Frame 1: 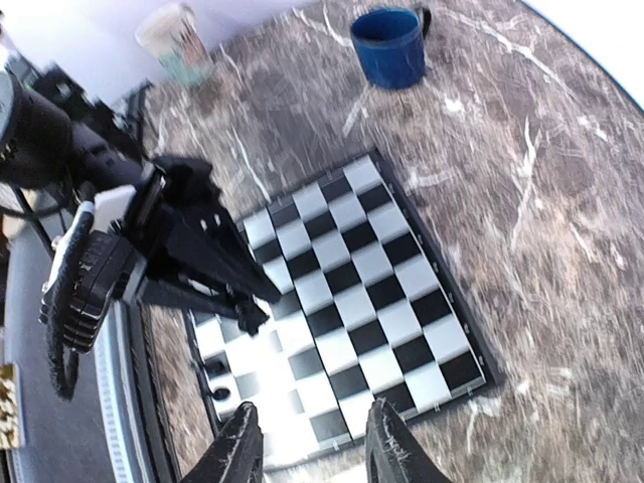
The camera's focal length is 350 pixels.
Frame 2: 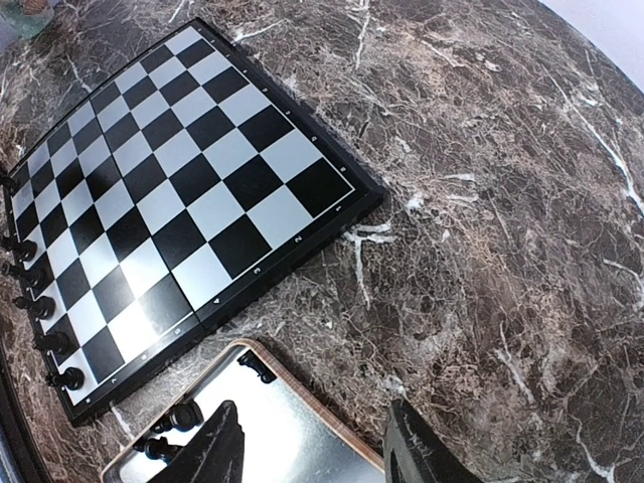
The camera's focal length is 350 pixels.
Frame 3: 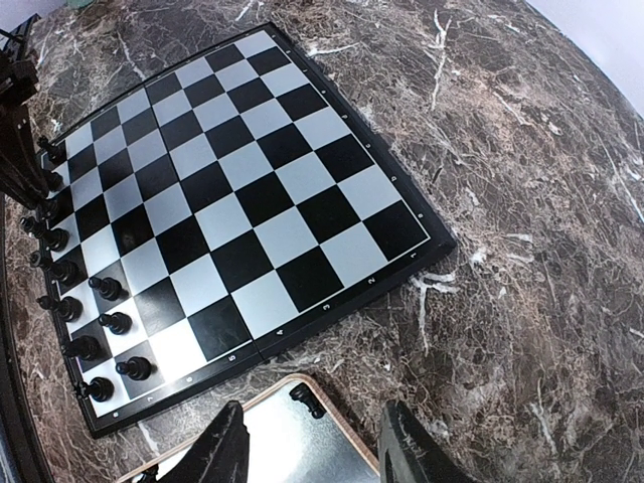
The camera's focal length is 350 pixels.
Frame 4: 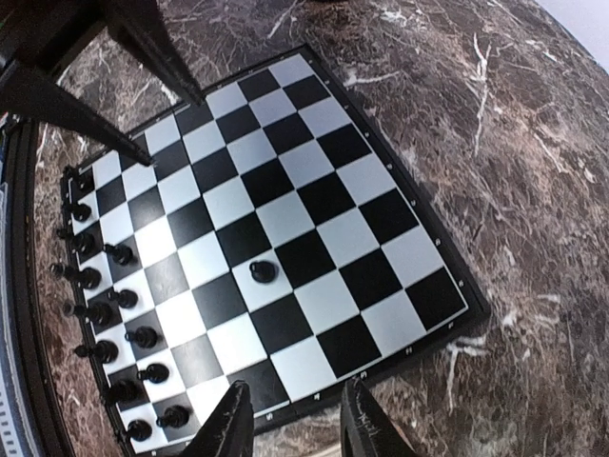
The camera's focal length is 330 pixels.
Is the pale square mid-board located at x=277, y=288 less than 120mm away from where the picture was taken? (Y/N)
N
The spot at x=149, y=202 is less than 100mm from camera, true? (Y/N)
N
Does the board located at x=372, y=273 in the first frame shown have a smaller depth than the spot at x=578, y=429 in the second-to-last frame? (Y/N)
N
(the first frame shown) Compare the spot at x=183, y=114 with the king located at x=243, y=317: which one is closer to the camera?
the king located at x=243, y=317
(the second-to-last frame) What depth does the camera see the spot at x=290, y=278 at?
211mm
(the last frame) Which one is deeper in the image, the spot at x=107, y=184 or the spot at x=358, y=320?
the spot at x=107, y=184
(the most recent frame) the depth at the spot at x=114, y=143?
121mm
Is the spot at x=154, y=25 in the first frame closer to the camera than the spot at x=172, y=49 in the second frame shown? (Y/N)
N
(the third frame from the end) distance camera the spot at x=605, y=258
198mm
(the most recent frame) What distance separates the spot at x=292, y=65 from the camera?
270mm
